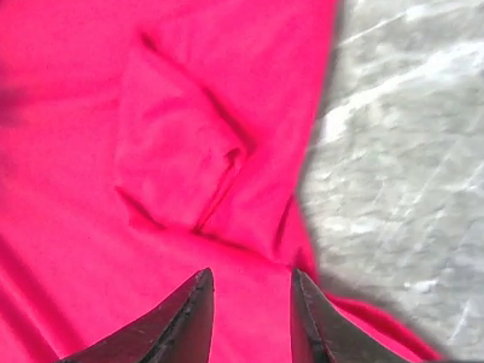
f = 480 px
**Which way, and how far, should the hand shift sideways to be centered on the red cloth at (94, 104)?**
Roughly 10.1 cm to the left.

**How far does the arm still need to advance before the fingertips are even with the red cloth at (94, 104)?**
Approx. 15.8 cm.

